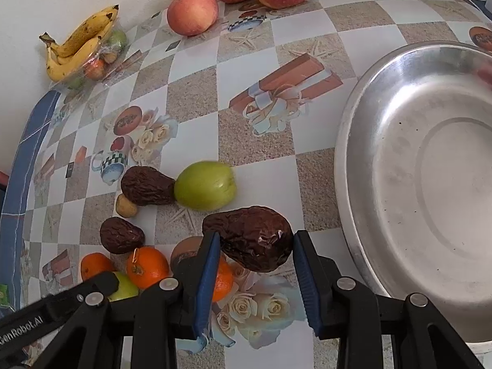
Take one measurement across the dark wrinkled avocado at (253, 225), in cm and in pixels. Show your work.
Physical span: about 3.2 cm
Endpoints: (232, 258), (266, 207)
Apparent span = sqrt((266 - 232)^2 + (258 - 207)^2) = 61 px
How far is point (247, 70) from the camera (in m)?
0.237
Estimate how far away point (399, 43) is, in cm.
18.7
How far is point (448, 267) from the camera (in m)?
0.123
